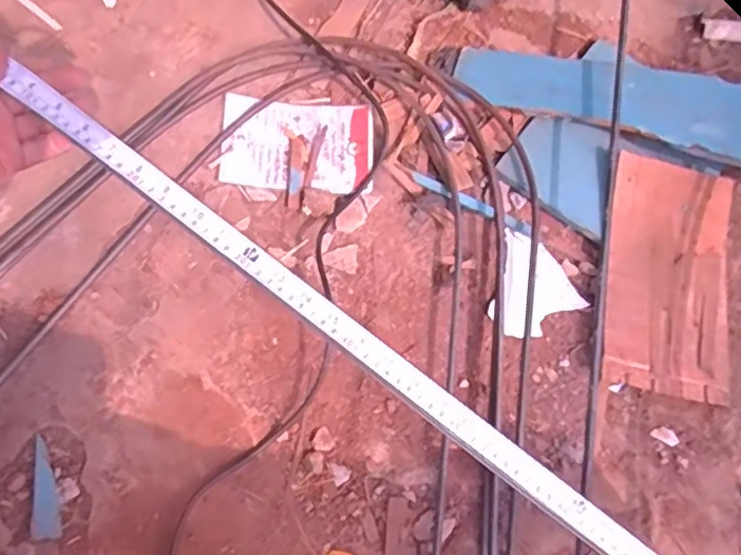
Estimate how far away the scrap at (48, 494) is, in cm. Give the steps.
Endpoints: (41, 435), (41, 541)
True span ≈ 10.1 cm
Span in the image = 541 − 435 = 106 px
Focal length ≈ 640 px
Depth = focal length × true span ÷ span in the image = 640 × 10.1 ÷ 106 = 61.0 cm
